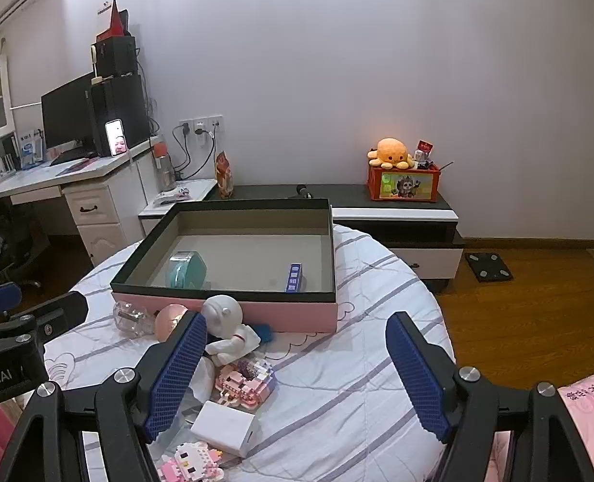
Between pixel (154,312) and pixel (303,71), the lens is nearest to pixel (154,312).
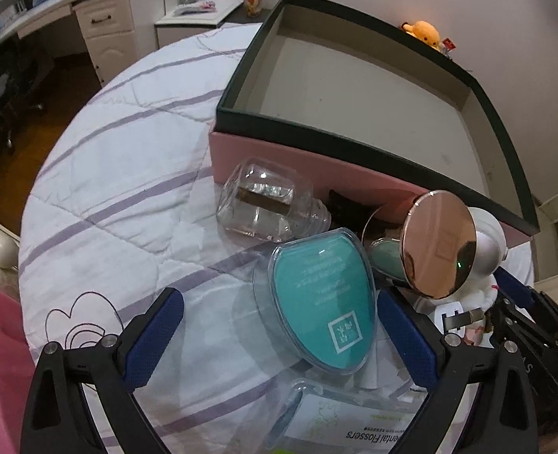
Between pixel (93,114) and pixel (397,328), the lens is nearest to pixel (397,328).
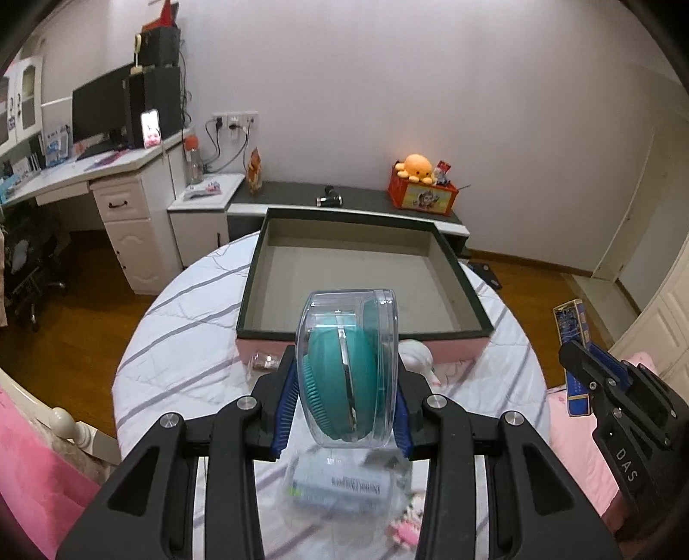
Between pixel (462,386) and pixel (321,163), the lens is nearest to pixel (462,386).
